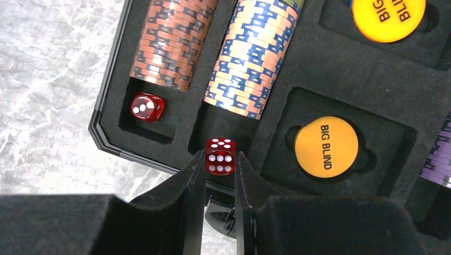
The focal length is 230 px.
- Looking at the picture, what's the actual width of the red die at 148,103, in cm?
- Around 2.1 cm.
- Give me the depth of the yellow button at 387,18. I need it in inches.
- Around 6.2 in.
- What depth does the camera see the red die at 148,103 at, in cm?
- Around 16.0 cm.
